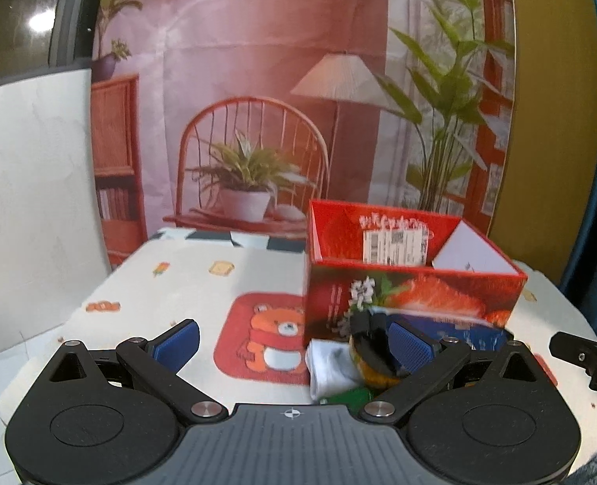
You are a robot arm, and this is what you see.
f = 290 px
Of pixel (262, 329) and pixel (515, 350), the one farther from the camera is pixel (262, 329).
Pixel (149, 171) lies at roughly 73.5 cm from the camera.
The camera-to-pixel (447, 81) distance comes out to 58.4 cm.
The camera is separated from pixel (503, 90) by 56.3 cm.
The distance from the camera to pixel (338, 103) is 64.0 cm.
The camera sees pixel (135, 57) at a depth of 59.6 cm.
